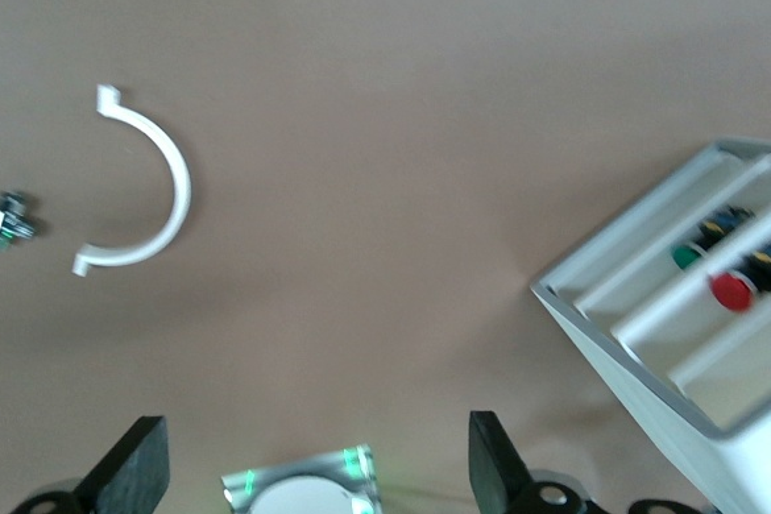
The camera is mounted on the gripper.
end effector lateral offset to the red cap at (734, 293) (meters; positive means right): 0.346
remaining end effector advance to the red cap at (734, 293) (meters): 0.283
